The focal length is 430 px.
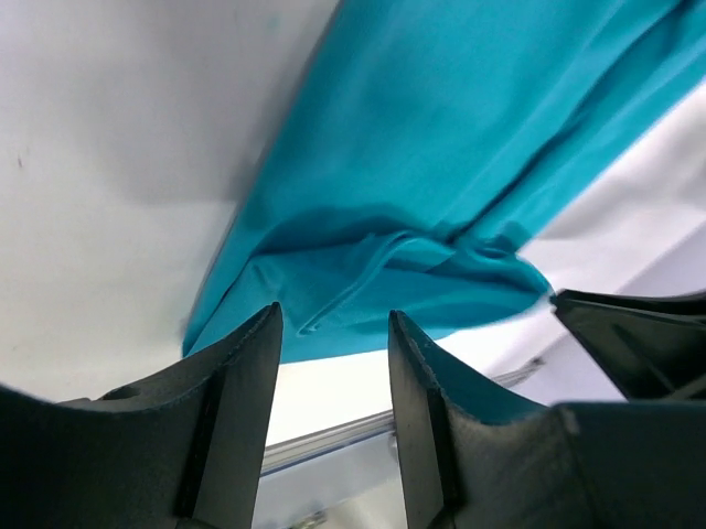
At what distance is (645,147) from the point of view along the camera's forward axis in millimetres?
309

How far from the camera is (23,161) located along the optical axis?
119 millimetres

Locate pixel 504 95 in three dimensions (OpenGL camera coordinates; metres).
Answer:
(0.066, 0.074, -0.184)

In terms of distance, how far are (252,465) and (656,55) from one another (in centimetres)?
24.1

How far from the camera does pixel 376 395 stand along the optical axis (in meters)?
0.470

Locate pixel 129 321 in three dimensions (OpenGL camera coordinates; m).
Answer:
(-0.098, -0.024, -0.190)

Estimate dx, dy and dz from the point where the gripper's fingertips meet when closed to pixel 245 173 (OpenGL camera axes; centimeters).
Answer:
(-3.3, 5.2, -0.9)

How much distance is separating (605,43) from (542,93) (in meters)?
0.034

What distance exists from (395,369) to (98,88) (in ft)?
0.371

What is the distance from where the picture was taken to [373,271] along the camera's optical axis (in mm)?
201

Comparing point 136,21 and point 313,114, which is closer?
point 136,21

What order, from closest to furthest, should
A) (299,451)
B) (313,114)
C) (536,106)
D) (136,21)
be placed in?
(136,21), (313,114), (536,106), (299,451)

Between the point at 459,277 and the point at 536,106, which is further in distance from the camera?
the point at 459,277

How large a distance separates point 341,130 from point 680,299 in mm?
272

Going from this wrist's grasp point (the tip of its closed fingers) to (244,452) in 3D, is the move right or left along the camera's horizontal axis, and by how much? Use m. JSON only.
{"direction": "left", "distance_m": 0.019}

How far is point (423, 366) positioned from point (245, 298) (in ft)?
0.383

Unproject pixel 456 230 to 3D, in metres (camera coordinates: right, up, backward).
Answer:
(0.062, 0.022, -0.256)

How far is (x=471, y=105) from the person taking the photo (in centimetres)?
18.0

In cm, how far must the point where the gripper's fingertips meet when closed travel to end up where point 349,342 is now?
11.4

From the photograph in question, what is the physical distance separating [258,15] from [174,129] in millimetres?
42

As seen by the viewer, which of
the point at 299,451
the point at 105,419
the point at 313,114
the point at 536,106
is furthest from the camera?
the point at 299,451

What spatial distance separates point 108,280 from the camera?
166 millimetres

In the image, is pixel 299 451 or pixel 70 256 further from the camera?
pixel 299 451

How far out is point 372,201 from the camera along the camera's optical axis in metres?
0.197

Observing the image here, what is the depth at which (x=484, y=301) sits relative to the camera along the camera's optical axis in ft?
0.921

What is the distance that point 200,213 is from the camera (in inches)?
6.40

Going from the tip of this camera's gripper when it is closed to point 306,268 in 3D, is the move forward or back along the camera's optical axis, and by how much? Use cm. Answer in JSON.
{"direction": "forward", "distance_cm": 4.1}
